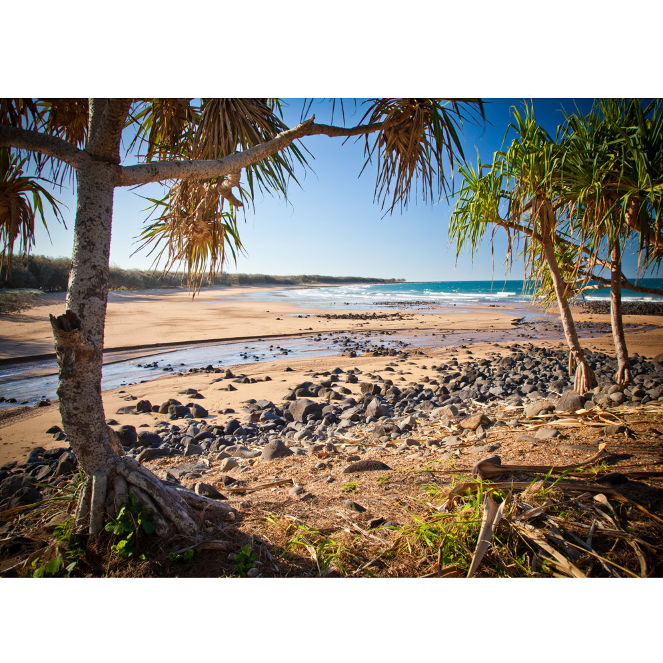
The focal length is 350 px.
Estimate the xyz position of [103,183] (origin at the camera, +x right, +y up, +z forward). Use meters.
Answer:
(-1.08, 0.70, 1.66)

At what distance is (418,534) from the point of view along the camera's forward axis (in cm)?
174

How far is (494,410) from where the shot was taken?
451 cm

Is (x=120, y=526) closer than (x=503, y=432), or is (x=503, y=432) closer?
(x=120, y=526)

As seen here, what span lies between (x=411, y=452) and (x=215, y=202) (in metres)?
2.86

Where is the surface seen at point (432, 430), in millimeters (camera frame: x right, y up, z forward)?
(1150, -1139, 3942)

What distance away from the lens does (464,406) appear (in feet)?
16.0

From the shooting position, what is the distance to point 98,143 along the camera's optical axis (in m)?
1.68

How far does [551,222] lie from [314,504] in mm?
3912

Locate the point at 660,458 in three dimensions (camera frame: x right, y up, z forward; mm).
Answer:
(2147, -833, 2242)

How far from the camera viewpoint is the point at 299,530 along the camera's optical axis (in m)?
1.83

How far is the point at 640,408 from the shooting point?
333 cm

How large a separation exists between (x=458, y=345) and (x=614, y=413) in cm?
748

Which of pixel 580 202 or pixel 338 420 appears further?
pixel 338 420

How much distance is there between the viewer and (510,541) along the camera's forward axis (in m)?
1.59

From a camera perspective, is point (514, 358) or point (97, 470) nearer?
point (97, 470)

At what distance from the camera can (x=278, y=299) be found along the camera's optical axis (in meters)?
24.9

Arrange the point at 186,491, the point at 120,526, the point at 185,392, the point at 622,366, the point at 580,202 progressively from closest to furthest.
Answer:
the point at 120,526
the point at 186,491
the point at 580,202
the point at 622,366
the point at 185,392

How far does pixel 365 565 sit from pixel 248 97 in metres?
2.65

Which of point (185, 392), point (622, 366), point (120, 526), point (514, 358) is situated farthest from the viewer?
point (514, 358)

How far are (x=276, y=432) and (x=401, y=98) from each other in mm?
3605

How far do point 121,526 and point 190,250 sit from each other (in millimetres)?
2260

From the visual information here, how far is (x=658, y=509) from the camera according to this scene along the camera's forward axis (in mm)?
1721
